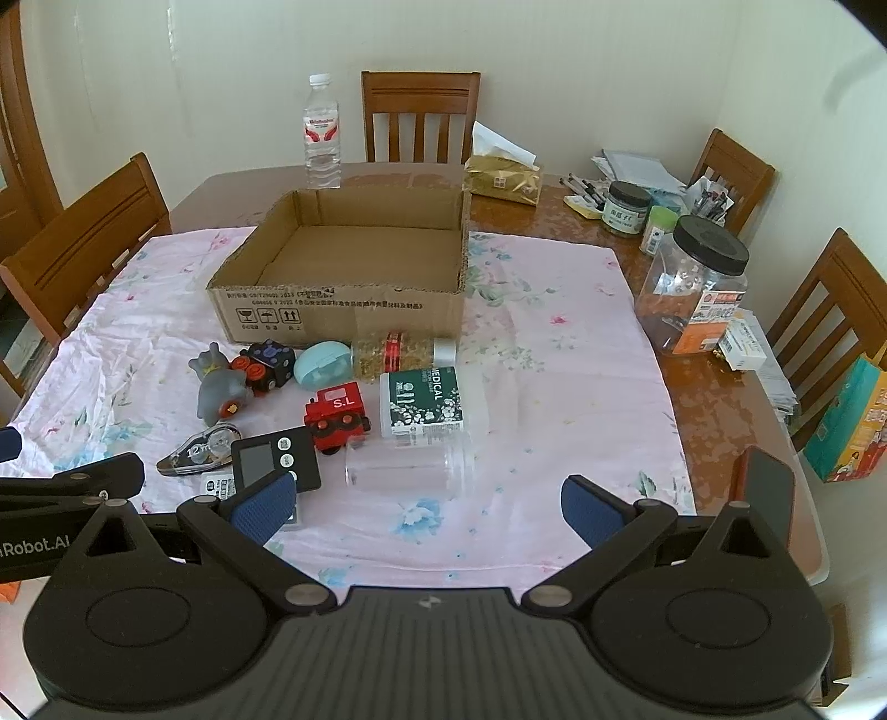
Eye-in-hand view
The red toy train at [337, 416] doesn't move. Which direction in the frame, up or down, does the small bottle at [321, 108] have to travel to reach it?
Down.
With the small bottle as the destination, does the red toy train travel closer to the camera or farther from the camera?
Farther.
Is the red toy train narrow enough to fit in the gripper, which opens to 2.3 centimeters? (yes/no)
No.
